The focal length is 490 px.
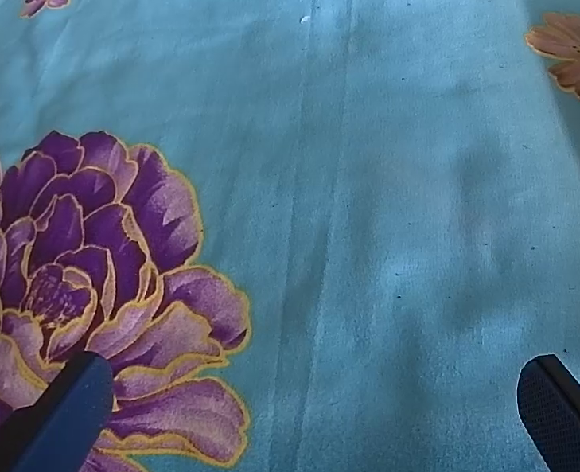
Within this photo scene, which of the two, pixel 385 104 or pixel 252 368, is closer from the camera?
pixel 252 368

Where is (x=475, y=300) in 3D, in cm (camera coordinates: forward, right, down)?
(16.7, 6.7, 2.4)

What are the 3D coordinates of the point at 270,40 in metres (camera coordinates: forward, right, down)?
(0.237, -0.010, -0.100)

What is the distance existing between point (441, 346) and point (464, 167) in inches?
3.01

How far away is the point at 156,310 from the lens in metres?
0.18

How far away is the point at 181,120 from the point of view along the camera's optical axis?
0.22 m

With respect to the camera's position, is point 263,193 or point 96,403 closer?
point 96,403

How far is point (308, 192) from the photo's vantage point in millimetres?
194

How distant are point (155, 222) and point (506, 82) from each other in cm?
17.5

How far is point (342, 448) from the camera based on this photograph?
150 millimetres

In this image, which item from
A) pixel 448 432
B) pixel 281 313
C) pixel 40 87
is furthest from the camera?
pixel 40 87

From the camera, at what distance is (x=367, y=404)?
0.16 meters

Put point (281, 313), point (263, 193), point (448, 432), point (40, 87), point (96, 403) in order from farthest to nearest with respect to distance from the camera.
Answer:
point (40, 87), point (263, 193), point (281, 313), point (448, 432), point (96, 403)

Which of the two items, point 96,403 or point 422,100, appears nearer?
point 96,403

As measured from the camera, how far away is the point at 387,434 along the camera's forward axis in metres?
0.15

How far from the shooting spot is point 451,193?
0.19 m

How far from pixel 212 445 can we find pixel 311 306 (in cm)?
6.1

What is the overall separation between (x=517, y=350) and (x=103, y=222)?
17.0 centimetres

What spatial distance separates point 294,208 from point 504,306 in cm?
8.8

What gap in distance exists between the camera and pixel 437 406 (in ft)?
0.50

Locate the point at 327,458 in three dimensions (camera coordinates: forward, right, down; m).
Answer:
(0.149, 0.012, 0.073)

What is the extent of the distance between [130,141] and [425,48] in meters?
0.15

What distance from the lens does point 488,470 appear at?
0.14 meters
